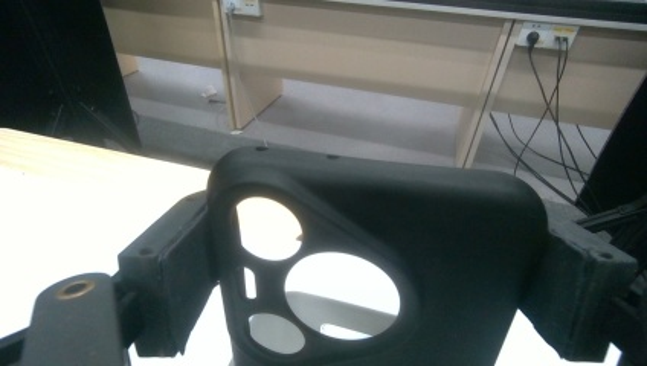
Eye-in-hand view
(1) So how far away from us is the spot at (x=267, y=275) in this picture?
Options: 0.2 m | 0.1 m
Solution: 0.1 m
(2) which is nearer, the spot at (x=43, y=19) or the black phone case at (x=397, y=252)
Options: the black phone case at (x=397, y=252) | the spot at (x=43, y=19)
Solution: the black phone case at (x=397, y=252)
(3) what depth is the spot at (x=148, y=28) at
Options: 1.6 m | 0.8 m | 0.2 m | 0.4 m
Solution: 1.6 m
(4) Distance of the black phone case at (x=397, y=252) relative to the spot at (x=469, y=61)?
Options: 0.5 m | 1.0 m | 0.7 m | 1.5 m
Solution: 1.5 m
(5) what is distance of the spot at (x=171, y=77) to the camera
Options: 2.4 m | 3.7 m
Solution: 2.4 m
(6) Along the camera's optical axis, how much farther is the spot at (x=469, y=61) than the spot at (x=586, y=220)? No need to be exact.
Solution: 0.3 m.
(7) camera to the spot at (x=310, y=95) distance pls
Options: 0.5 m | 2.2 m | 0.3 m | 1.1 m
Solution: 2.2 m
